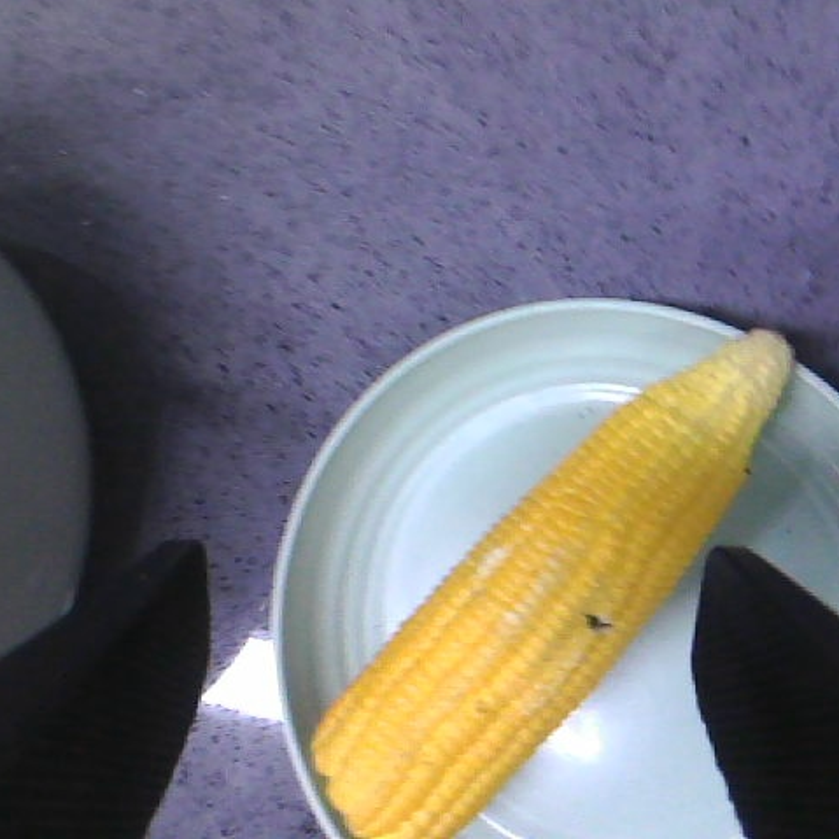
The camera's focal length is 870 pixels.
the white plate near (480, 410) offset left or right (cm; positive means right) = 0.8
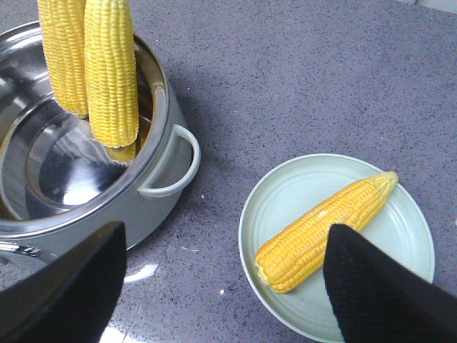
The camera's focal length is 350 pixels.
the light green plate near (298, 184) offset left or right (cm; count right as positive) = 8.4
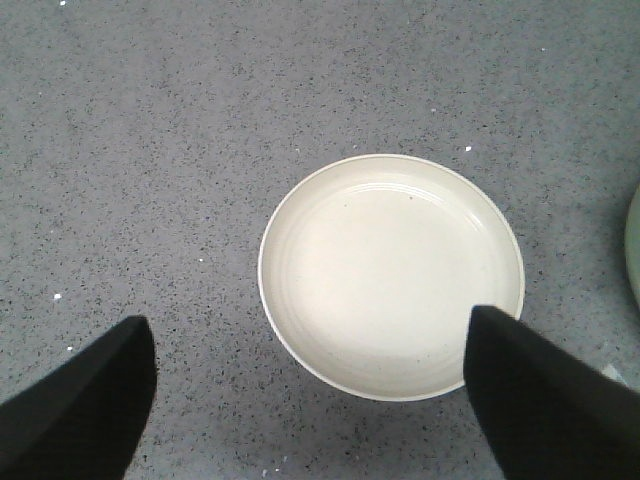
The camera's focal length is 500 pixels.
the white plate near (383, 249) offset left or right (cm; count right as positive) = 6.4
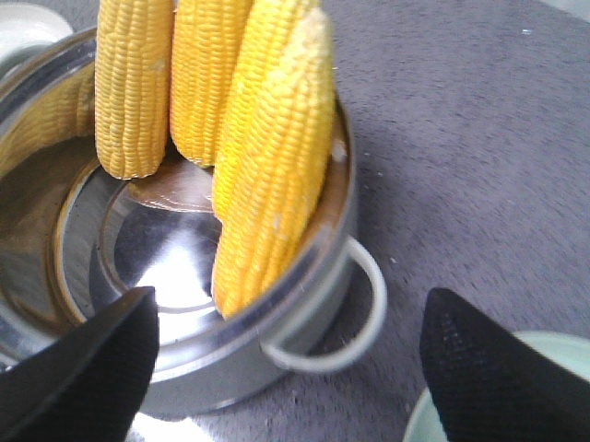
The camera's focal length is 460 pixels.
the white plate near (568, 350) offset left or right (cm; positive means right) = 17.6
